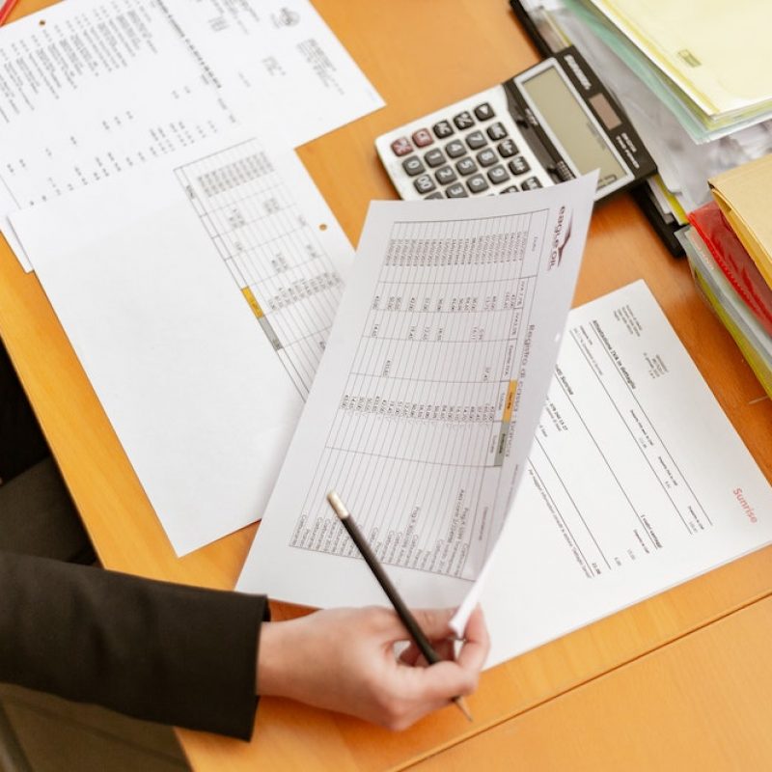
the calculator seen at (520,137) max extent	17.7 centimeters.
Euclidean the document with table seen at (427,397)–the calculator seen at (520,137)	22.0 centimeters.
length of the document with table seen at (427,397)	28.7 centimeters.
